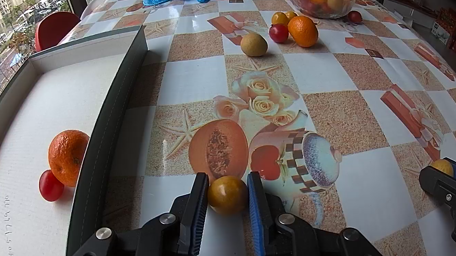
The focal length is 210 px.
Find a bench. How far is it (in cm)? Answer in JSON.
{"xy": [330, 69], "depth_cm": 19.8}
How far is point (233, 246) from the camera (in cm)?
10.3
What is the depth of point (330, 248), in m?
0.06
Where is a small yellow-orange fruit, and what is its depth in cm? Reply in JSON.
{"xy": [227, 194], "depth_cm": 10.4}
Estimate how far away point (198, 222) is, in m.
0.08
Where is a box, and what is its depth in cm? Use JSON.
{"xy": [117, 110], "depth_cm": 15.4}
